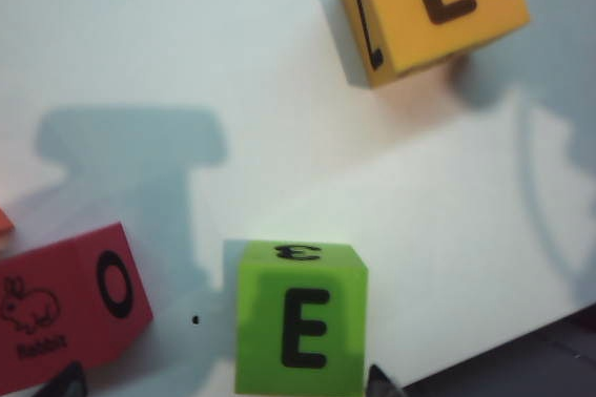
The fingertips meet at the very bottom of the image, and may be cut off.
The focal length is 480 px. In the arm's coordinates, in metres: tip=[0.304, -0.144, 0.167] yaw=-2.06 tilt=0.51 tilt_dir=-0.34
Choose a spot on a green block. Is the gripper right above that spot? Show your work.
Green block: pixel (301, 290)
Spot straight below the gripper: (261, 291)
Offset right in the picture ≈ 0.014 m
Offset up in the picture ≈ 0.001 m
Picture right, in the arm's axes = (cos(yaw), sin(yaw)) = (cos(-2.06), sin(-2.06)) = (-0.470, -0.883)
Picture up, in the arm's axes = (-sin(yaw), cos(yaw)) = (0.883, -0.470)
Move = offset right * picture right + offset up * picture up = 0.014 * (-0.470, -0.883) + 0.001 * (0.883, -0.470) = (-0.006, -0.013) m
New position = tip + move = (0.304, -0.144) + (-0.006, -0.013) = (0.298, -0.157) m
Distance to move = sqrt((-0.006)^2 + (-0.013)^2) = 0.014 m
Lined up (within 0.02 m)? 0.014 < 0.02, so yes
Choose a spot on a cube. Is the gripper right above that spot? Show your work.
Cube: pixel (63, 303)
Spot straight below the gripper: (261, 291)
Offset right in the picture ≈ -0.075 m
Offset up in the picture ≈ -0.007 m
Picture right, in the arm's axes = (cos(yaw), sin(yaw)) = (cos(-2.06), sin(-2.06)) = (-0.470, -0.883)
Picture up, in the arm's axes = (-sin(yaw), cos(yaw)) = (0.883, -0.470)
Move = offset right * picture right + offset up * picture up = -0.075 * (-0.470, -0.883) + (-0.007) * (0.883, -0.470) = (0.029, 0.070) m
New position = tip + move = (0.304, -0.144) + (0.029, 0.070) = (0.333, -0.074) m
Distance to move = sqrt(0.029^2 + 0.070^2) = 0.076 m
Lined up (within 0.02 m)? 0.076 >= 0.02, so no
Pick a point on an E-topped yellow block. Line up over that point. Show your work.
E-topped yellow block: pixel (425, 0)
Spot straight below the gripper: (261, 291)
Offset right in the picture ≈ 0.055 m
Offset up in the picture ≈ 0.107 m
Picture right, in the arm's axes = (cos(yaw), sin(yaw)) = (cos(-2.06), sin(-2.06)) = (-0.470, -0.883)
Picture up, in the arm's axes = (-sin(yaw), cos(yaw)) = (0.883, -0.470)
Move = offset right * picture right + offset up * picture up = 0.055 * (-0.470, -0.883) + 0.107 * (0.883, -0.470) = (0.069, -0.099) m
New position = tip + move = (0.304, -0.144) + (0.069, -0.099) = (0.373, -0.243) m
Distance to move = sqrt(0.069^2 + (-0.099)^2) = 0.121 m
Lined up before the move (within 0.02 m)? 0.121 >= 0.02, so no
